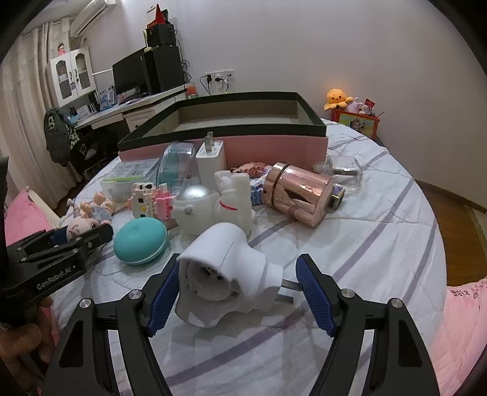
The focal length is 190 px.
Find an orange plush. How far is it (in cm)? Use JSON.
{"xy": [335, 97], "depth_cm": 90.9}
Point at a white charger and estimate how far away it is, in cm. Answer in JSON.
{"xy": [210, 156], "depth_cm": 17.3}
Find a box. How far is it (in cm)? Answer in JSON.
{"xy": [364, 124], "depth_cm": 91.1}
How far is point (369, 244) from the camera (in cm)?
12.9
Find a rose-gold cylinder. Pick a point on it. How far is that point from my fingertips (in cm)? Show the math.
Where the fingertips would meet: at (241, 261), depth ≈ 12.9 cm
Rose-gold cylinder: at (300, 193), depth ≈ 14.1 cm
Forward = object depth − fingertip depth = 14.1 − 12.9 = 1.2 cm
Right of the fingertips ≈ 4.6 cm
Down from the fingertips ≈ -4.9 cm
Straight-line distance = √(forward² + right² + down²) = √(1.2² + 4.6² + (-4.9)²) = 6.8 cm
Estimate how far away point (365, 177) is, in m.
0.19
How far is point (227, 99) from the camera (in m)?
0.36
